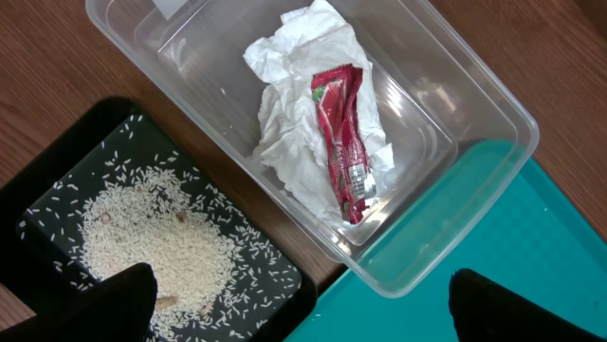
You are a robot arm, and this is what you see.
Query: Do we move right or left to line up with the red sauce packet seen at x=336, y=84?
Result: right
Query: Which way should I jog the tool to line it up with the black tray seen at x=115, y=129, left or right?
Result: left
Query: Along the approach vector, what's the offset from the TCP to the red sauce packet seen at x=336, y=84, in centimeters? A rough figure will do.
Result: 21 cm
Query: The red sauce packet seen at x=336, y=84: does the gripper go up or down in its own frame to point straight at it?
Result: up
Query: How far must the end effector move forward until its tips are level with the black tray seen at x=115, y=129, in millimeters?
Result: 218 mm
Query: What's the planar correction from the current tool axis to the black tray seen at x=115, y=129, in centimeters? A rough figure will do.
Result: 19 cm left, 2 cm down
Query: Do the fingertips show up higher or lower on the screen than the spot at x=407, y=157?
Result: lower
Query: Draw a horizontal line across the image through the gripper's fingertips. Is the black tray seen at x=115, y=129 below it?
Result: no
